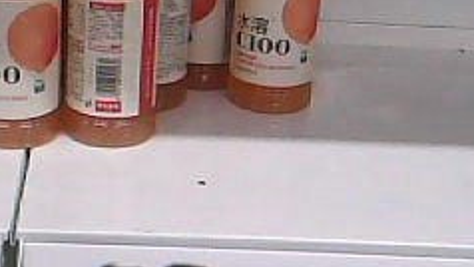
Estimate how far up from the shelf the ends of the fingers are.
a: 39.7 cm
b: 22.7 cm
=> b: 22.7 cm
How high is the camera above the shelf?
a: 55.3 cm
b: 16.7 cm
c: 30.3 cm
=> c: 30.3 cm
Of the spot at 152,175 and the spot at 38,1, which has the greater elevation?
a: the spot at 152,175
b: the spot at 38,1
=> b: the spot at 38,1
